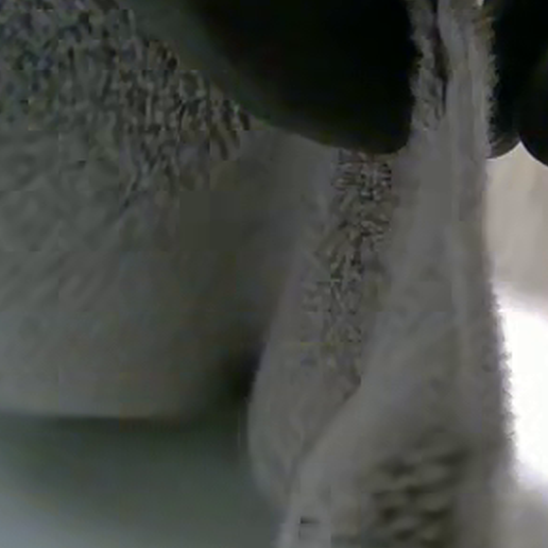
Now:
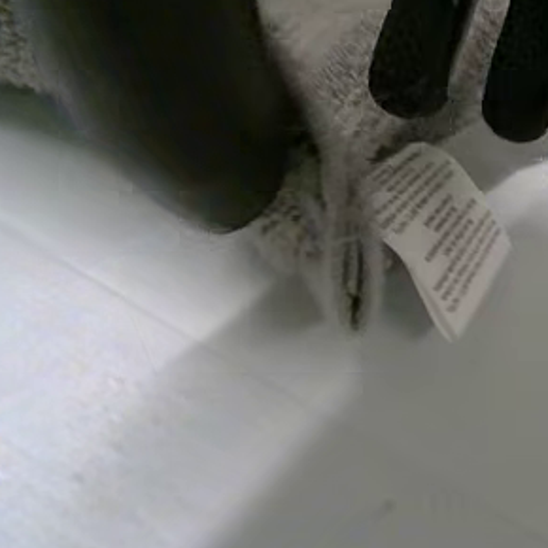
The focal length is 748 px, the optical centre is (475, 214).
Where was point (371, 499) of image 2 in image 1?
out of view
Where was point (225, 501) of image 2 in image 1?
out of view
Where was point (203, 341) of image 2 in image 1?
out of view
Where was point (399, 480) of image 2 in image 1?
out of view
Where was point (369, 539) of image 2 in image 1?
out of view
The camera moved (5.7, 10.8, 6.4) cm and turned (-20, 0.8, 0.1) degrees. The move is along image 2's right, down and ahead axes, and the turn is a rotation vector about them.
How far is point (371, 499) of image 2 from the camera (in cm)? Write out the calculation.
Same point in image 1: out of view, so can't triangulate
Depth ≈ 11.9 cm
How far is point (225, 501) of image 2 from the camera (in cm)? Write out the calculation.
Same point in image 1: out of view, so can't triangulate
Depth ≈ 11.2 cm
